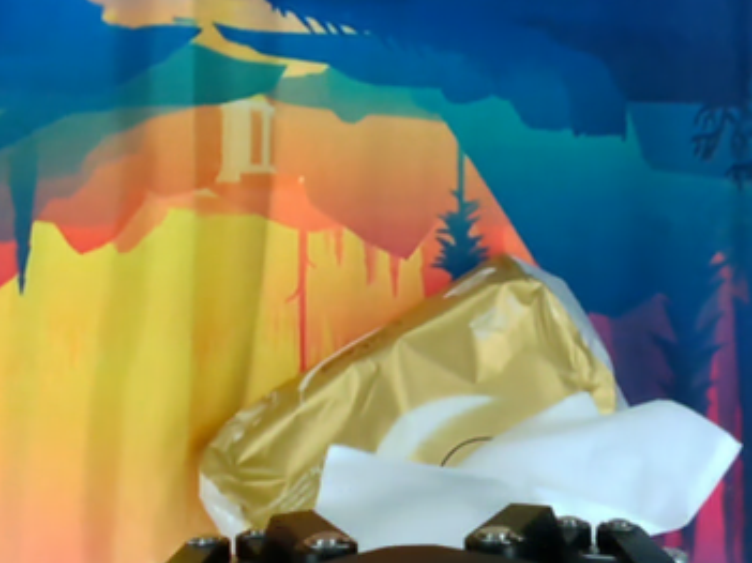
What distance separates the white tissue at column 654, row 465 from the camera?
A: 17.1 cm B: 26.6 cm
B: 26.6 cm
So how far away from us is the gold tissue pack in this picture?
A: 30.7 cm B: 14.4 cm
A: 30.7 cm
